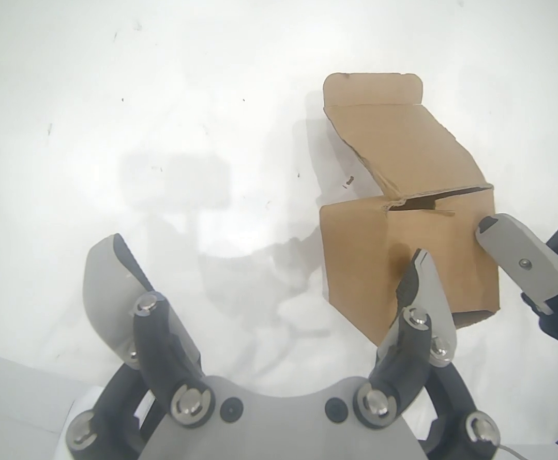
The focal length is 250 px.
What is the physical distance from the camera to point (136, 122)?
0.547ft

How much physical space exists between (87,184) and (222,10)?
0.497 feet

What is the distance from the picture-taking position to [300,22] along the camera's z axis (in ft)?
0.60

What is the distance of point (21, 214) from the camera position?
15.6 centimetres

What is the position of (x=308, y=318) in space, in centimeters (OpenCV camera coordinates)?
(2.5, 7.3, 20.1)

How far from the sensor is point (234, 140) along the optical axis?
18.0 cm

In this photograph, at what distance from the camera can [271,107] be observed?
18.4 centimetres

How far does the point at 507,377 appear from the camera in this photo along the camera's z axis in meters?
0.26

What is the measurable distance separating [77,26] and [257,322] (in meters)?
0.24

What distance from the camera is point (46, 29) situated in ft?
0.50

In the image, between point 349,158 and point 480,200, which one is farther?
point 349,158

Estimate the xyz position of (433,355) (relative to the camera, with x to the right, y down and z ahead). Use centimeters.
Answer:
(5.1, 4.1, 7.7)

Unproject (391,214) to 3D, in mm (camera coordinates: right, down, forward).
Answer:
(56, -8, 120)

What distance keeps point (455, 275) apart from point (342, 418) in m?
0.11

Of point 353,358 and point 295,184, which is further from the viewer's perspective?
point 353,358

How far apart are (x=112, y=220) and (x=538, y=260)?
9.68 inches

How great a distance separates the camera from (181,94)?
17.1 cm

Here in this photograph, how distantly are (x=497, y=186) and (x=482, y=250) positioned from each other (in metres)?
0.15

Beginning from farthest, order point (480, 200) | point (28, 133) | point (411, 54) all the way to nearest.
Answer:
point (411, 54) > point (28, 133) > point (480, 200)

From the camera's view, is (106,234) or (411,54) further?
(411,54)

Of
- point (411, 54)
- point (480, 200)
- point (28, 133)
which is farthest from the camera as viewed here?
point (411, 54)

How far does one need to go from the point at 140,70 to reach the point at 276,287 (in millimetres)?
179

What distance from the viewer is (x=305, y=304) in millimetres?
199
